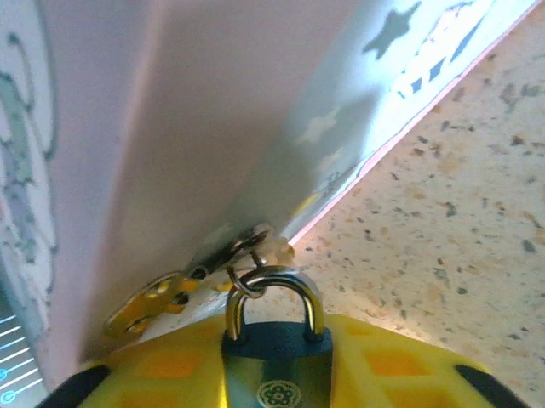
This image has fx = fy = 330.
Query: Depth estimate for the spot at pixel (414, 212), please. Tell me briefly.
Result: Roughly 86 millimeters.
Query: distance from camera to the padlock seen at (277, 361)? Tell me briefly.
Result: Maybe 67 millimeters.
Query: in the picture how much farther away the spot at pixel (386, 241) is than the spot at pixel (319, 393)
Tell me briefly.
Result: By about 20 millimeters.
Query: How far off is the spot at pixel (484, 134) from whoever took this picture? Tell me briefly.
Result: Looks like 71 millimeters.
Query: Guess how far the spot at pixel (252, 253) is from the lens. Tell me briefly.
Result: 79 millimeters or so.
